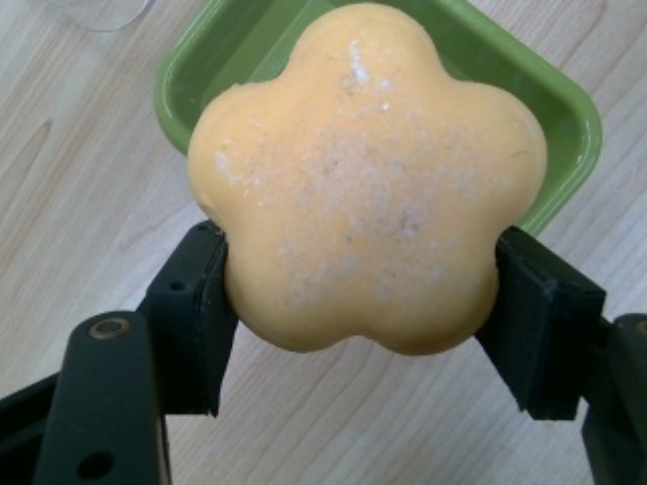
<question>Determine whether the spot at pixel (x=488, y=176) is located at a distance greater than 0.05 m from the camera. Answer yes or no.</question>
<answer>Yes.</answer>
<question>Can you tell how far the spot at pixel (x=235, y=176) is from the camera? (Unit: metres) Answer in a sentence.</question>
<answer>The spot at pixel (x=235, y=176) lies at roughly 0.079 m from the camera.</answer>
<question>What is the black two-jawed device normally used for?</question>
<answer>It is used for grasping and moving objects.</answer>
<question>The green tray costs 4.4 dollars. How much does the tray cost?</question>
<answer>4.4 dollars</answer>
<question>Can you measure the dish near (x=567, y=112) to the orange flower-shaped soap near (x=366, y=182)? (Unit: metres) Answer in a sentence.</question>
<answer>The Euclidean distance from the dish near (x=567, y=112) to the orange flower-shaped soap near (x=366, y=182) measures 0.094 m.</answer>
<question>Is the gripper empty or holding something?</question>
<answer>The gripper is holding something between its jaws.</answer>
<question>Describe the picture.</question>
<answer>A black gripper holds a yellow-orange, flower-shaped object above a green tray on a light wood-grain surface.</answer>
